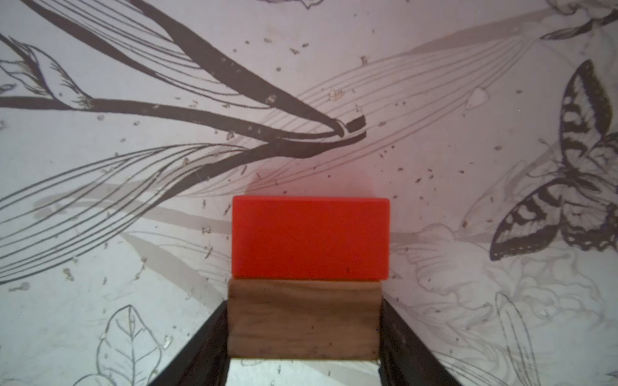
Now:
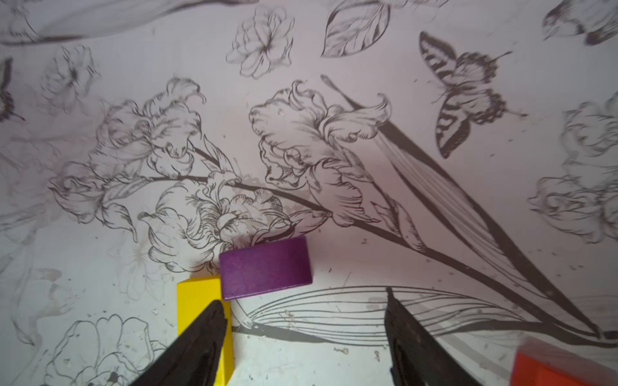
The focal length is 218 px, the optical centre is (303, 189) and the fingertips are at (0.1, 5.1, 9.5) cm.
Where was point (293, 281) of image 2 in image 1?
out of view
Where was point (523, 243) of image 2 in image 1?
[224, 42]
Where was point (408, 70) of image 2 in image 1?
out of view
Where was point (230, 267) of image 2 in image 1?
out of view
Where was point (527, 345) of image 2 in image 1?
[255, 180]
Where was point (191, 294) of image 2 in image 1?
out of view
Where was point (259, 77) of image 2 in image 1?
out of view
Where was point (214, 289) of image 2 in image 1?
out of view
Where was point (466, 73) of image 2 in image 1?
out of view
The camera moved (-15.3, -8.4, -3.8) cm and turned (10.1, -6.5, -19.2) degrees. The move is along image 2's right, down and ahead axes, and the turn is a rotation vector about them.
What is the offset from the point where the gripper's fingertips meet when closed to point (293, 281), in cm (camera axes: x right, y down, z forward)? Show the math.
Same point in image 1: out of view, so can't triangulate
Depth ≈ 14.0 cm
Right of the camera ≈ -0.6 cm
Down from the camera ≈ 5.6 cm
Offset = (right, down, depth) − fingertips = (-0.6, 5.6, 14.0) − (0.1, 5.1, 9.5) = (-0.7, 0.5, 4.5) cm
Between the fingers? no
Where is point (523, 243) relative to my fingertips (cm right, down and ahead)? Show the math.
Same point in image 1: (224, 42)
Lens distortion: small
Corrected for the turn = (224, 42) rotated by (-10.1, 6.5, 19.2) degrees = (297, 83)
Shift in x = 297 − 523 = -226 px
Pixels from centre = 297 − 303 = -6 px
Depth = (focal length × move right − pixels from centre × move ahead) / shift = (218 × (-15.3) − (-6) × (-3.8)) / (-226) = (-3335.4 − 22.8) / (-226) = -3358.2 / (-226) = 14.9 cm
Right of the camera ≈ 15.1 cm
Down from the camera ≈ 3.5 cm
Offset = (right, down, depth) − fingertips = (15.1, 3.5, 14.9) − (0.1, 5.1, 9.5) = (15.0, -1.6, 5.4) cm
Between the fingers? no
